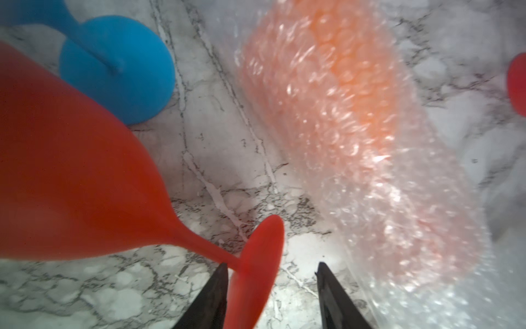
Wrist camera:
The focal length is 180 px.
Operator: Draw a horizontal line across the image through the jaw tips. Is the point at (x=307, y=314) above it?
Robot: No.
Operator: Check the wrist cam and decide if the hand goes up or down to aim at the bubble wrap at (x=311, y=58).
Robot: In my own camera frame, to point at the bubble wrap I have to go up.
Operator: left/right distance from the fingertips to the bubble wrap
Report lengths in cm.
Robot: To be in line with the bubble wrap, the fingertips should slide 2 cm right.
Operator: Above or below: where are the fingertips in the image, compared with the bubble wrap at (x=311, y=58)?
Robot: The fingertips appear below the bubble wrap at (x=311, y=58) in the image.
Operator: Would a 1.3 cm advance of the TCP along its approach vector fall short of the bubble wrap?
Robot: Yes
